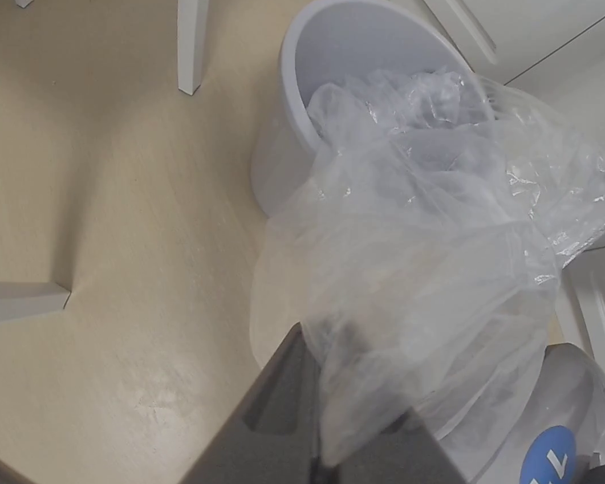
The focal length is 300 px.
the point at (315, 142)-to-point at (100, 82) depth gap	16 cm
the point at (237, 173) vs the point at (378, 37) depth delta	14 cm
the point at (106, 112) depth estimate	34 cm
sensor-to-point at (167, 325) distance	35 cm
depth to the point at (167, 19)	38 cm
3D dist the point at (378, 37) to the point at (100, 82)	39 cm
